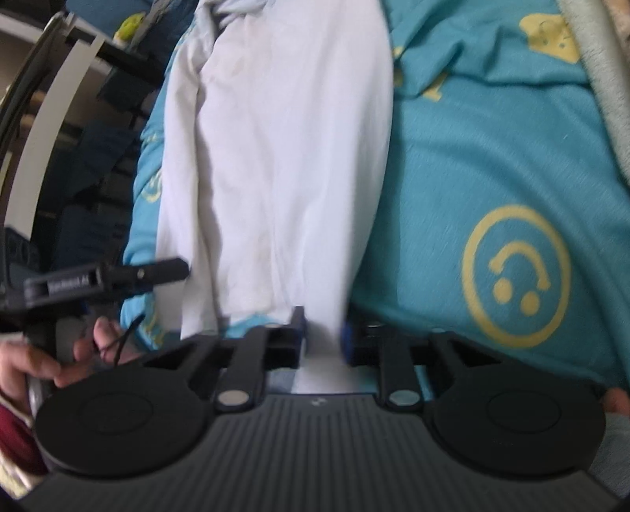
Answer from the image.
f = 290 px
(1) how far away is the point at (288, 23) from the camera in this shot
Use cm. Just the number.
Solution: 24.8
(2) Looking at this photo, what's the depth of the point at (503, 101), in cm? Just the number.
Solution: 15.3
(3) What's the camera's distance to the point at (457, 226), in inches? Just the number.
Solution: 6.1
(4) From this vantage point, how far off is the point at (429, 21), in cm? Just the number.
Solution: 17.6
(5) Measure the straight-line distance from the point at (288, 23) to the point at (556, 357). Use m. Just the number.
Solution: 0.370
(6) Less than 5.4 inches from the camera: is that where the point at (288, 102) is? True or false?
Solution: False
